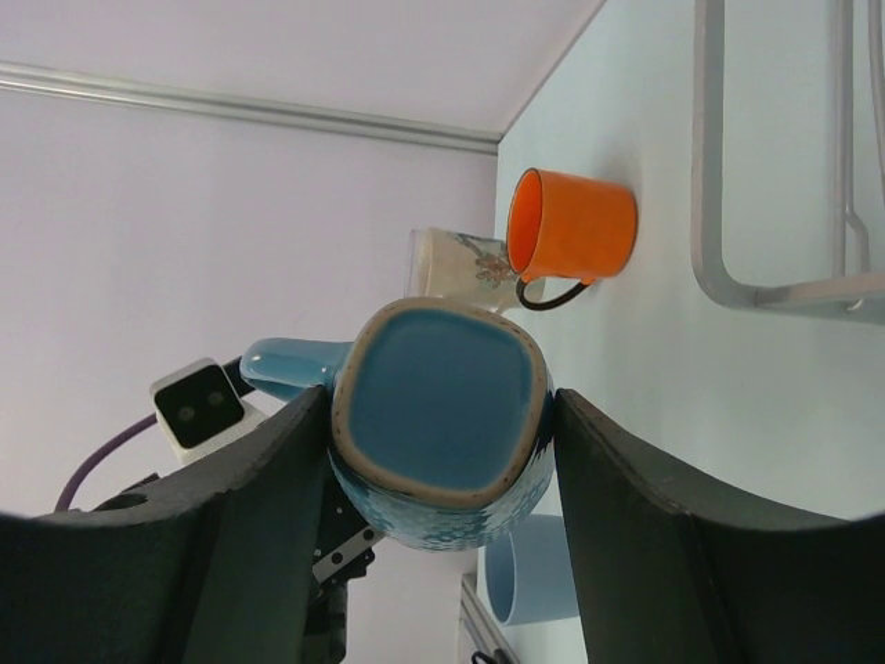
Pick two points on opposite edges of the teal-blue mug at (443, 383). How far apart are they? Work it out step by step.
Real size ≈ 5.6 cm
Endpoints: (336, 476), (513, 324)
Apparent size = sqrt((513 - 336)^2 + (476 - 324)^2) = 233 px
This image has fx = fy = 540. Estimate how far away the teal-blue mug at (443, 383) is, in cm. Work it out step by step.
Depth = focal length * real size / apparent size = 540 * 5.6 / 233 = 13.0 cm
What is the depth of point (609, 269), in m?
0.45
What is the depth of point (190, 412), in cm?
31.1
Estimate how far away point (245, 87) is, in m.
0.79
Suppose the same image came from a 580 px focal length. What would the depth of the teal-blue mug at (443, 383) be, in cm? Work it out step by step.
Depth = focal length * real size / apparent size = 580 * 5.6 / 233 = 13.9 cm
